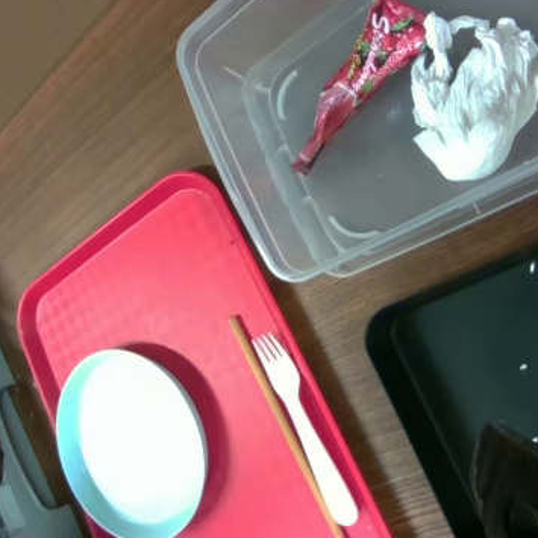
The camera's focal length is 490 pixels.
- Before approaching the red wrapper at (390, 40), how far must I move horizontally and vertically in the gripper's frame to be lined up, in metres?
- Right by 0.106 m and up by 0.072 m.
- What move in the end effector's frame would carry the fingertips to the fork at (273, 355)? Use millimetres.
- Right by 29 mm, down by 166 mm and forward by 266 mm.
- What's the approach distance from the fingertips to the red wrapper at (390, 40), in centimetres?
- 30.6 cm.
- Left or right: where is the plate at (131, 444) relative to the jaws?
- Left.
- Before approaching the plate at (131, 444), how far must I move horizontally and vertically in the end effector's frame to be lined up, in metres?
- Left by 0.107 m and down by 0.296 m.
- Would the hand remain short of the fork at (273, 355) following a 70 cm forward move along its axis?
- No.
